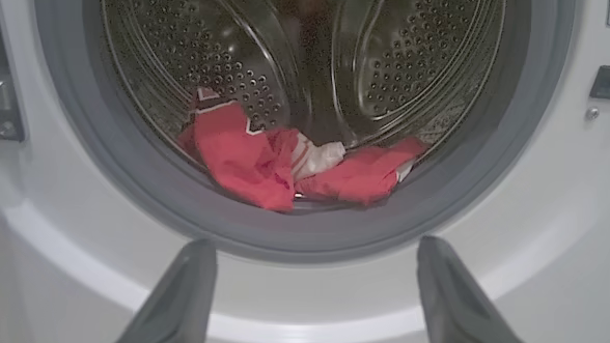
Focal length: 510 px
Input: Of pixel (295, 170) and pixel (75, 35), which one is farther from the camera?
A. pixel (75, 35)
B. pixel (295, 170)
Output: B. pixel (295, 170)
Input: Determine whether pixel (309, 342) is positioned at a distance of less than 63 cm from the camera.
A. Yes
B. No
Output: A. Yes
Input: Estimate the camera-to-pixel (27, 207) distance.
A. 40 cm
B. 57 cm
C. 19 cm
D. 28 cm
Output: A. 40 cm
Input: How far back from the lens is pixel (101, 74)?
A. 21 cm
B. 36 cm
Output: B. 36 cm
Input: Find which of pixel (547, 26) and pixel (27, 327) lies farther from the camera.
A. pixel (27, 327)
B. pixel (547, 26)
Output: A. pixel (27, 327)
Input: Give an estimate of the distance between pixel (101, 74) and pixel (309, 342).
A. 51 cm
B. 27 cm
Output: B. 27 cm
